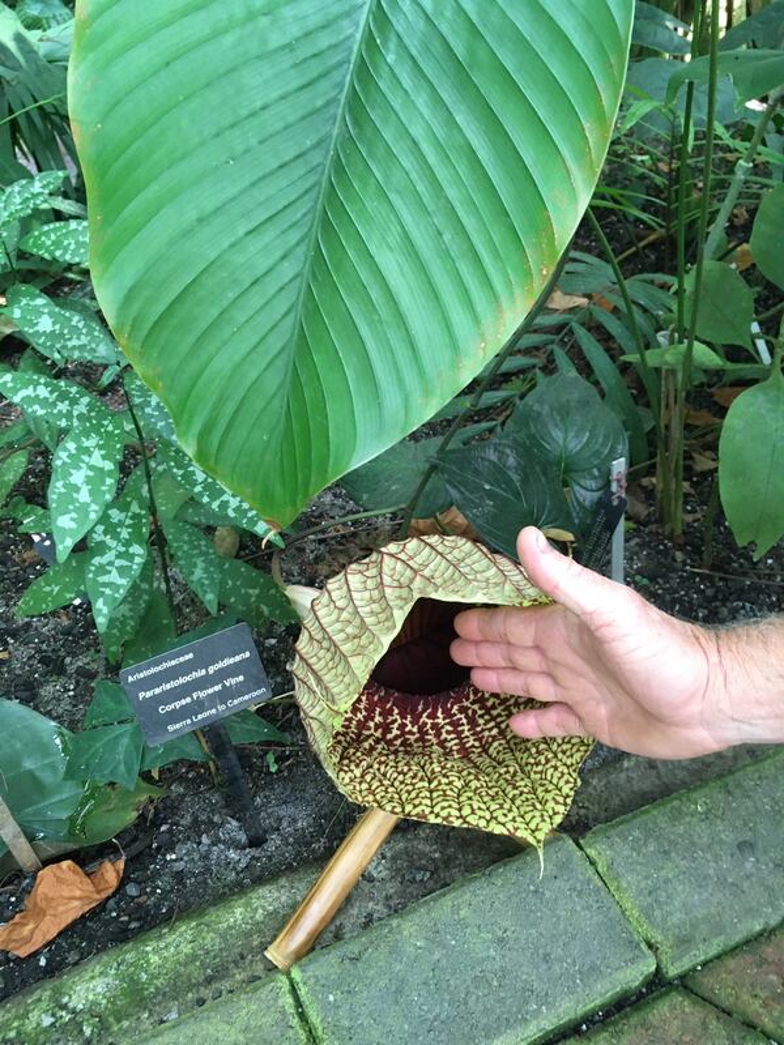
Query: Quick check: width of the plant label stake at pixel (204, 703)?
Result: roughly 0.09 m
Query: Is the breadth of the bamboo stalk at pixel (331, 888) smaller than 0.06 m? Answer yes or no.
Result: yes
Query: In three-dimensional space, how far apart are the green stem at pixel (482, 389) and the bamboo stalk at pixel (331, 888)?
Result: roughly 0.39 m
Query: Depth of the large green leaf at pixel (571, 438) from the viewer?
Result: roughly 1.00 m
